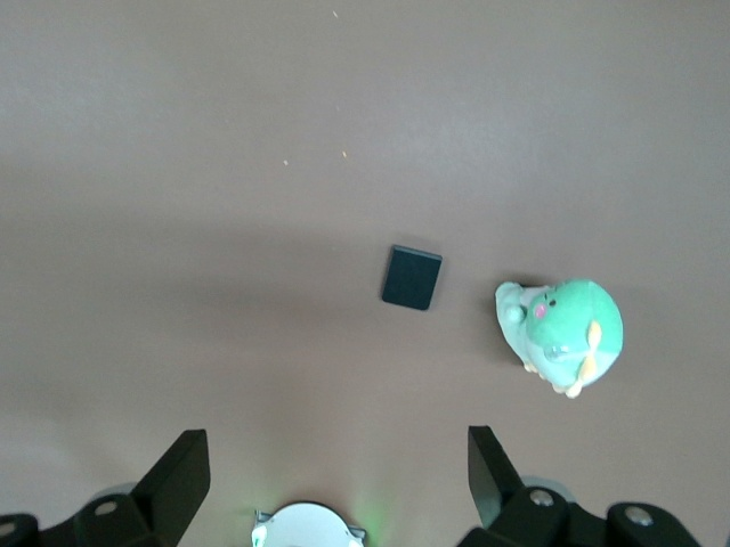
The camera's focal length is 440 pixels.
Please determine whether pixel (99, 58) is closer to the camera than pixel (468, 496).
yes
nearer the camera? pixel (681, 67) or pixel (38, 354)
pixel (681, 67)
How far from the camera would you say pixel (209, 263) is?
65.5 centimetres
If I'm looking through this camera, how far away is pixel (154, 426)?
72.0 centimetres
